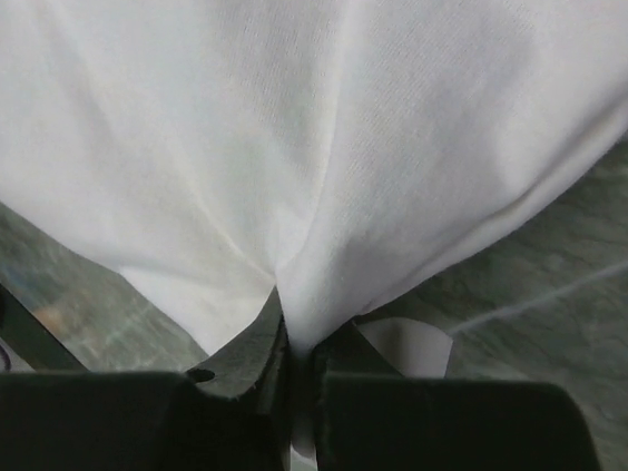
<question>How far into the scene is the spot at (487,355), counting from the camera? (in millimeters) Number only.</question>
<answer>140</answer>
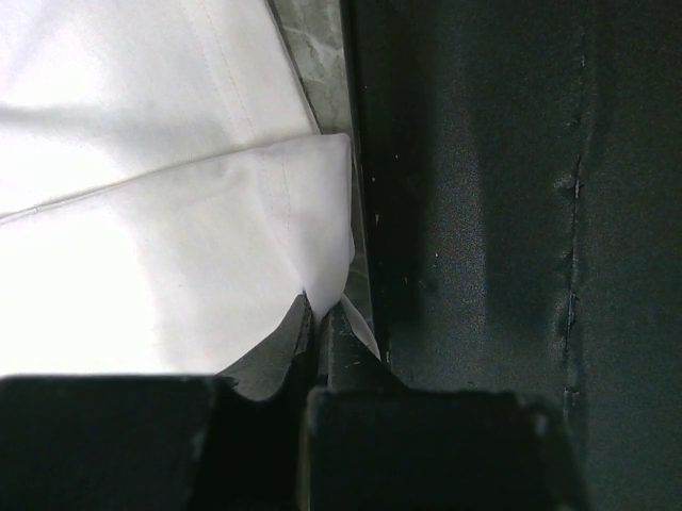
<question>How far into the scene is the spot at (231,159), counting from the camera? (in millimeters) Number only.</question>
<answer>143</answer>
